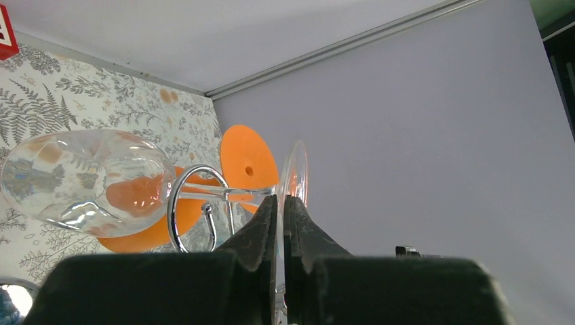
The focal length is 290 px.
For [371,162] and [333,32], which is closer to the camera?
[333,32]

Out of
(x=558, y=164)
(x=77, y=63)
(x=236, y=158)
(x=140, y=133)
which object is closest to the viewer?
(x=236, y=158)

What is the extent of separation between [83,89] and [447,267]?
61.7cm

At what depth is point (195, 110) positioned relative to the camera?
2.786 ft

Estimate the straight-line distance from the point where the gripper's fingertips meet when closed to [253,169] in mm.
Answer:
98

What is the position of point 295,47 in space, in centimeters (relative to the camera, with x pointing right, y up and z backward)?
(1.8, 32.9, -81.0)

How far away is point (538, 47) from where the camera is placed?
0.760 meters

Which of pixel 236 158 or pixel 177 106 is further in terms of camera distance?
pixel 177 106

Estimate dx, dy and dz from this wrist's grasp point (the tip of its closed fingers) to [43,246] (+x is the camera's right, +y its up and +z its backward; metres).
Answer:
(-0.318, -0.087, -0.227)

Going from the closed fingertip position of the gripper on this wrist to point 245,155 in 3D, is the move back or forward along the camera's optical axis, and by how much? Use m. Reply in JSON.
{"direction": "forward", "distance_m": 0.089}

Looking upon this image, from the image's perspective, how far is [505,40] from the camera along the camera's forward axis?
2.549 ft

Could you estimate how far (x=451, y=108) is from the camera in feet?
2.693

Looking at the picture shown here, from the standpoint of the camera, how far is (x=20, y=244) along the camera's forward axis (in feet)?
1.159

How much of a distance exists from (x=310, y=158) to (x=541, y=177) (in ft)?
2.067

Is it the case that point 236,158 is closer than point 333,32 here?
Yes

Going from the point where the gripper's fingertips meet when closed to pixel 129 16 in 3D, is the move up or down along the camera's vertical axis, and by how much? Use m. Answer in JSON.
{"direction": "up", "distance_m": 0.263}

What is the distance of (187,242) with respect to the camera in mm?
651

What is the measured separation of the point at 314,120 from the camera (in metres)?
0.922

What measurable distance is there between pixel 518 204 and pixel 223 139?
0.894 meters

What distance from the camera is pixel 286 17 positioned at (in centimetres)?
62.2

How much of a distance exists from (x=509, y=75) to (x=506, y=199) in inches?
13.28

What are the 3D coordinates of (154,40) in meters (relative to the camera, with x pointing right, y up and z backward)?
(-0.261, 0.244, -0.563)

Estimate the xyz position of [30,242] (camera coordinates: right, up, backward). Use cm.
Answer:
(-32.6, -9.7, -36.3)

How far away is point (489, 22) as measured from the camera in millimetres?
784

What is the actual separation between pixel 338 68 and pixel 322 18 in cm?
23.0

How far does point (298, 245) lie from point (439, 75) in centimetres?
90.0

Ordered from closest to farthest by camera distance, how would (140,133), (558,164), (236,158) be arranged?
(236,158)
(140,133)
(558,164)
